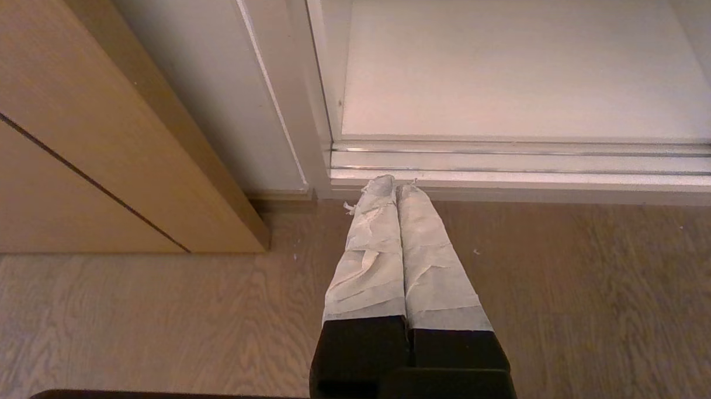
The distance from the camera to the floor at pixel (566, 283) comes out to 70.7 centimetres.
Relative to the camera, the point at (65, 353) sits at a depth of 70.4 centimetres.
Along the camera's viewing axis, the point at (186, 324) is 71.2 centimetres out.
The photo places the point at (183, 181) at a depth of 48.8 centimetres.
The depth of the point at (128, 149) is 42.4 centimetres.
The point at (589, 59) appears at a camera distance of 85.3 centimetres.
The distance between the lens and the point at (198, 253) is 77.2 centimetres.
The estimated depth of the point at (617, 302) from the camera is 68.8 centimetres.
